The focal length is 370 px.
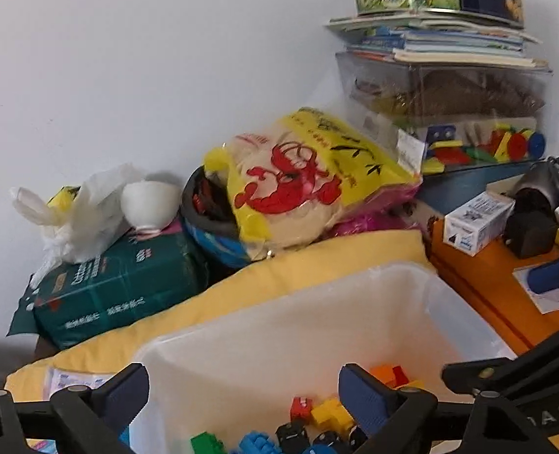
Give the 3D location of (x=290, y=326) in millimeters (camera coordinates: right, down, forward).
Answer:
(10, 83, 302)

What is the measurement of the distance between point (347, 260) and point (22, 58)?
1.914 feet

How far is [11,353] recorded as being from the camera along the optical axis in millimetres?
634

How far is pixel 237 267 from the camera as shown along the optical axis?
52.3 centimetres

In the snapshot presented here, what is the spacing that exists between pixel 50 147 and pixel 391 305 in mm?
564

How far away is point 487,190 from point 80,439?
21.52 inches

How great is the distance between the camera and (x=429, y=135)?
0.499m

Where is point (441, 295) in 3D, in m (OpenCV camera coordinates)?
(0.136, 0.052, 0.281)

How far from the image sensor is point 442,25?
13.74 inches

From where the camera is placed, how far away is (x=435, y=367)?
0.303m

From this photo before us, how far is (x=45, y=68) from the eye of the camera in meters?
0.465

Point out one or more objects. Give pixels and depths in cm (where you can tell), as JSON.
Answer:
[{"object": "yellow snack bag", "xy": [308, 184], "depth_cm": 44.0}, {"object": "clear plastic bin", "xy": [416, 282]}, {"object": "green tissue pack", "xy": [116, 292], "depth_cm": 46.6}, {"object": "white cup", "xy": [150, 206], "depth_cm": 51.7}, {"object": "orange box", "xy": [489, 282], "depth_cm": 37.0}, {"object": "yellow cloth", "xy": [293, 262], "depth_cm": 46.0}]

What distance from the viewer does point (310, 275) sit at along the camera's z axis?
446 mm

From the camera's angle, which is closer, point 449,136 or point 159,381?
point 159,381

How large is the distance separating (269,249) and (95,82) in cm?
38.9

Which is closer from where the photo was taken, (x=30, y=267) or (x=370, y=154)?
(x=370, y=154)

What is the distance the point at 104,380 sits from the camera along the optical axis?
0.373m

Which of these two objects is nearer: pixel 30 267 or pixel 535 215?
pixel 535 215
